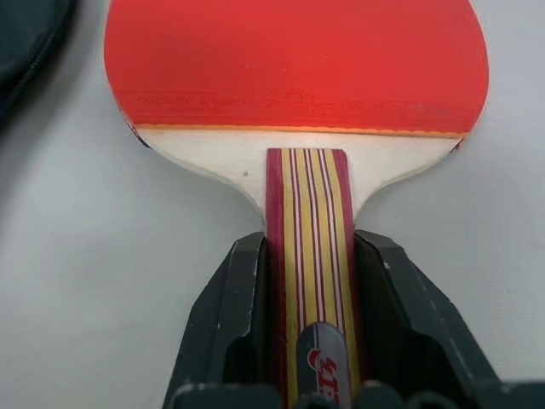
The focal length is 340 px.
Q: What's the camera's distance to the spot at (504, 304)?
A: Approximately 104 mm
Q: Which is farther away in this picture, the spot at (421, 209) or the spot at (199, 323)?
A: The spot at (421, 209)
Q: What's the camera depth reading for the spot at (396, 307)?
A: Approximately 63 mm
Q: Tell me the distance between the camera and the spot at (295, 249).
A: Approximately 86 mm
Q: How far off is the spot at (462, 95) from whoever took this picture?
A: Approximately 119 mm
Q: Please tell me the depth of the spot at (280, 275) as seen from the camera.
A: Approximately 83 mm
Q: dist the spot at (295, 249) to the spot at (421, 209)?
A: Approximately 57 mm
